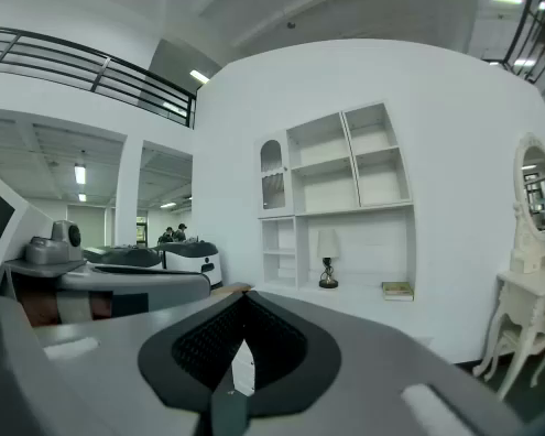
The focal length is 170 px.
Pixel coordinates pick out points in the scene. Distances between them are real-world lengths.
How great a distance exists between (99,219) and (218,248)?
16.692 ft

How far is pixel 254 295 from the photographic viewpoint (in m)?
0.10

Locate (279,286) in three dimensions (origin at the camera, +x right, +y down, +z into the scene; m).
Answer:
(0.054, 0.486, 1.141)

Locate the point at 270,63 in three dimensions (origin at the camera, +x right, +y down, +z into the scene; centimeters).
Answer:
(3.4, -177.8, 149.8)

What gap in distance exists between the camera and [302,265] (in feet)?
3.75

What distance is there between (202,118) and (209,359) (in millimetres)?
2809

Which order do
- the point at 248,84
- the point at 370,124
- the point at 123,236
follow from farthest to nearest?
the point at 248,84 > the point at 123,236 > the point at 370,124

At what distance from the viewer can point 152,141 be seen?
1674 millimetres

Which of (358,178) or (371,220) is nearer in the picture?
(358,178)

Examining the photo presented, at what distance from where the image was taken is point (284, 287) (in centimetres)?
111.0

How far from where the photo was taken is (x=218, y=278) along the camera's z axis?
154.7 centimetres

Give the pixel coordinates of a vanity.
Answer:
[543, 304]

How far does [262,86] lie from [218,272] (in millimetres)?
2060

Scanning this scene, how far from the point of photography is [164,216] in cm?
445.0

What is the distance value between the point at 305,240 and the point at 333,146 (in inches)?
28.90

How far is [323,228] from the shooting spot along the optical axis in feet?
4.05

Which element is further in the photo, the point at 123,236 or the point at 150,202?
the point at 150,202

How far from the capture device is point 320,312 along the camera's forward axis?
0.08m
